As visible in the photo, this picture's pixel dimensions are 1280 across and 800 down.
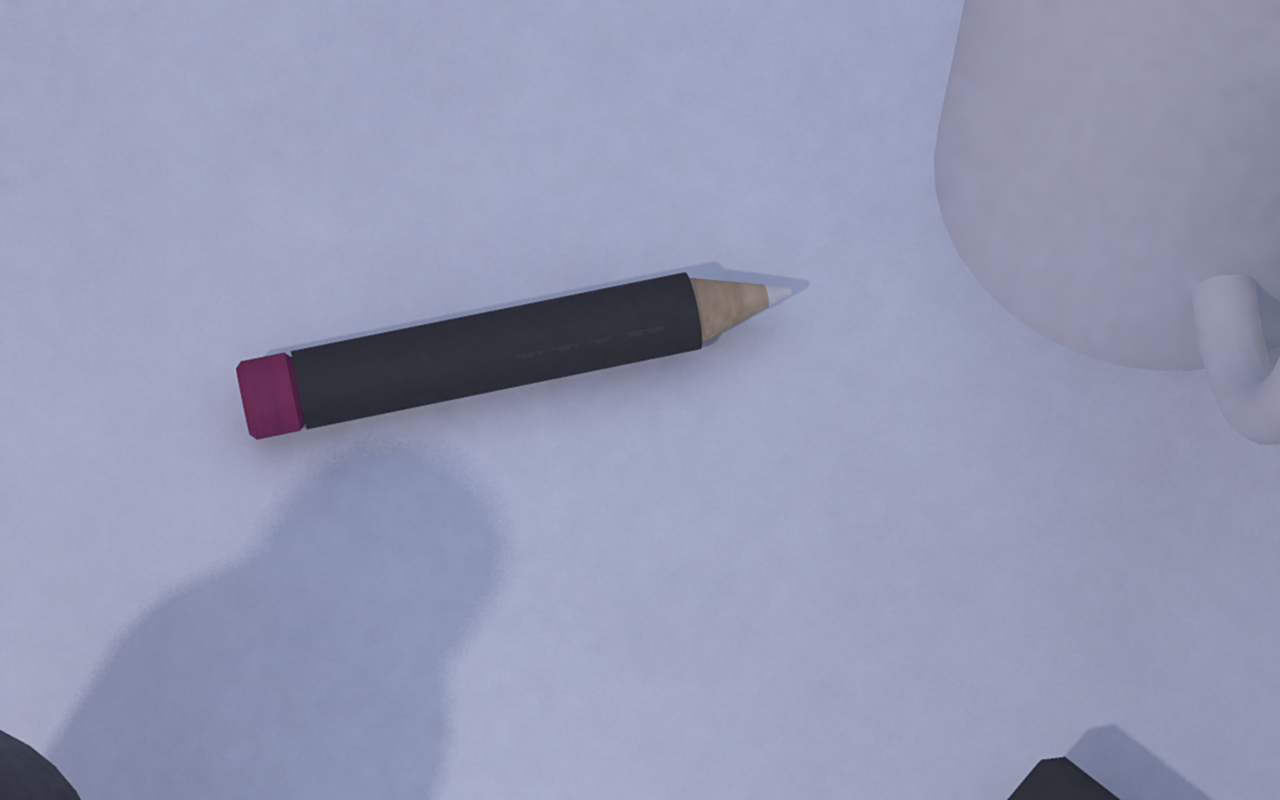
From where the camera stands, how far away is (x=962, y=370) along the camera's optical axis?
0.46 m

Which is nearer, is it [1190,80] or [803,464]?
[1190,80]

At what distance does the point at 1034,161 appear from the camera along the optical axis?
43.0cm

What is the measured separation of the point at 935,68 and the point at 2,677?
0.620ft

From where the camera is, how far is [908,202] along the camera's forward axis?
18.80 inches

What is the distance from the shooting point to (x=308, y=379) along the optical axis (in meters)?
0.45

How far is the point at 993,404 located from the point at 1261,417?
0.06 metres

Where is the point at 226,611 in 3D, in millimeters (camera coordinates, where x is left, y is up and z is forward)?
(65, -33, 442)

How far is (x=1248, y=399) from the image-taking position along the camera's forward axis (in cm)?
41.2

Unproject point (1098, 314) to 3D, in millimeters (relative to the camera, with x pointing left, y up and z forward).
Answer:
(-74, 14, 452)

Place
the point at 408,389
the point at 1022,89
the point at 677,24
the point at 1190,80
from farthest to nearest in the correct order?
the point at 677,24
the point at 408,389
the point at 1022,89
the point at 1190,80

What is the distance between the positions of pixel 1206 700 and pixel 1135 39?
11.0 centimetres

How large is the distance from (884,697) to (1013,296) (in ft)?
0.24

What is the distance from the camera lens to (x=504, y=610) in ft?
1.45

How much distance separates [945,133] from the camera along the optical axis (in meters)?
0.47

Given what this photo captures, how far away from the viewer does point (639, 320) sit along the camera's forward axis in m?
0.45

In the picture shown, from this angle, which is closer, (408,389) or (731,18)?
(408,389)
